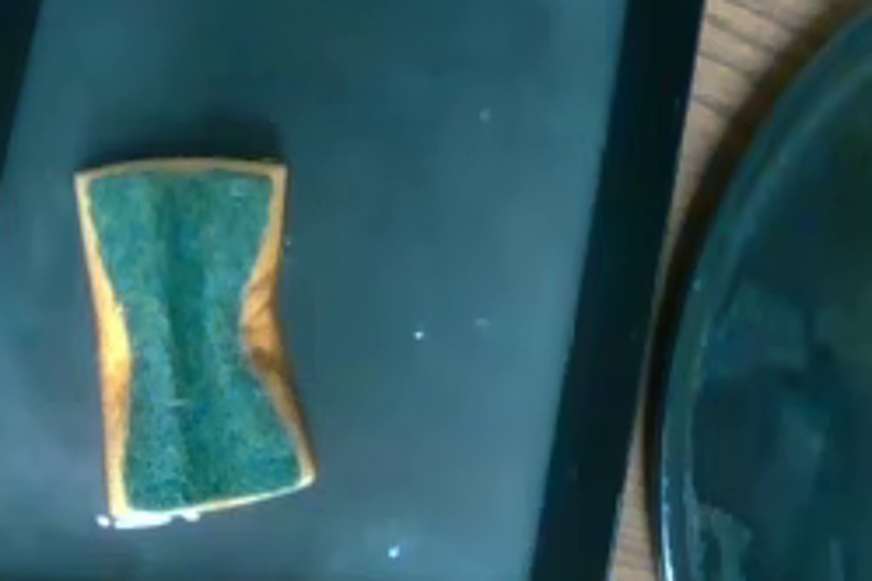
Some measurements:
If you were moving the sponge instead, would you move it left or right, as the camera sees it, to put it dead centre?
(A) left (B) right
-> (B) right
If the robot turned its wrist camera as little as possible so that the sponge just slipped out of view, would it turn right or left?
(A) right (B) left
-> (A) right
